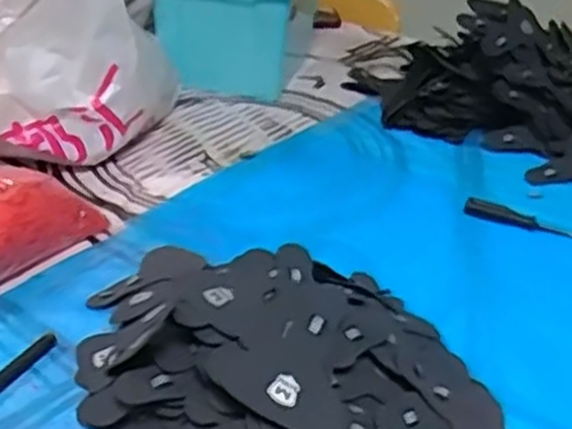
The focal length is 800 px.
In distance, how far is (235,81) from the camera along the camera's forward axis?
1.110 metres

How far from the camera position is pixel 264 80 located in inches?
43.31

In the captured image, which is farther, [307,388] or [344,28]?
[344,28]

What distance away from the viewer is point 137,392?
51.3cm

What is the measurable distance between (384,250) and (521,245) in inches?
5.17

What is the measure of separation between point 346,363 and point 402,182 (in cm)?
39.8

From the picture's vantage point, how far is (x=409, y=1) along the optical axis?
2043 mm

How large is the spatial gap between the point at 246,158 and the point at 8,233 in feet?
1.078

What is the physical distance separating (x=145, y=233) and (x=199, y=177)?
0.463 ft

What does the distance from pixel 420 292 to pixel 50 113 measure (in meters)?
0.445

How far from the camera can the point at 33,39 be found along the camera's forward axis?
35.96 inches

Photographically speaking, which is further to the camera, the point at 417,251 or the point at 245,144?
the point at 245,144

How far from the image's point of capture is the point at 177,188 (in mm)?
851

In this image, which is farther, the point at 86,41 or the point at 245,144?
the point at 245,144

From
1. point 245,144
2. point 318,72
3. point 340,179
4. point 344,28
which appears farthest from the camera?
point 344,28

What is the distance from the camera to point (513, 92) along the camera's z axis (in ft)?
3.063

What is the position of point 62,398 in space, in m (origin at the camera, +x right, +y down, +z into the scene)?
(-0.157, 0.130, 0.562)

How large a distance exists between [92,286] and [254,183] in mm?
235

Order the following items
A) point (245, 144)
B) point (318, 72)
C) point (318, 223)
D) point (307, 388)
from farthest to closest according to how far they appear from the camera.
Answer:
point (318, 72), point (245, 144), point (318, 223), point (307, 388)

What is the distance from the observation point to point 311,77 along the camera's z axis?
3.882 ft

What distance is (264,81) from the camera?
110.2 cm

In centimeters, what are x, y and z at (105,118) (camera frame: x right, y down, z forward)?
(-19.3, -10.3, 86.3)

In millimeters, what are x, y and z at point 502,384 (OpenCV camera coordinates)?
(160, 127, 594)
